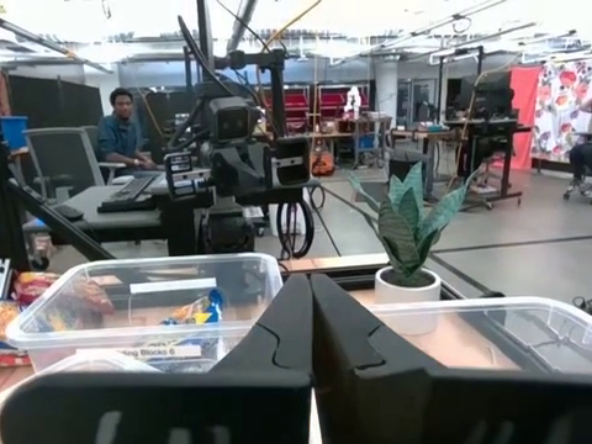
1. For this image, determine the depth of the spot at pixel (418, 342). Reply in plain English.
Looking through the camera, the spot at pixel (418, 342) is about 15.5 inches away.
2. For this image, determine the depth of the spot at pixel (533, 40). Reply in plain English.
Looking through the camera, the spot at pixel (533, 40) is about 216.1 inches away.
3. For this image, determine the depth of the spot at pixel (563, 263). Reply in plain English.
Looking through the camera, the spot at pixel (563, 263) is about 128.4 inches away.
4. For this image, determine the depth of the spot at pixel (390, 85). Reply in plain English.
Looking through the camera, the spot at pixel (390, 85) is about 222.1 inches away.
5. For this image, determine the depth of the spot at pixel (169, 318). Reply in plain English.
Looking through the camera, the spot at pixel (169, 318) is about 18.5 inches away.
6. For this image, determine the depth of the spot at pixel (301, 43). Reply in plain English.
Looking through the camera, the spot at pixel (301, 43) is about 205.6 inches away.
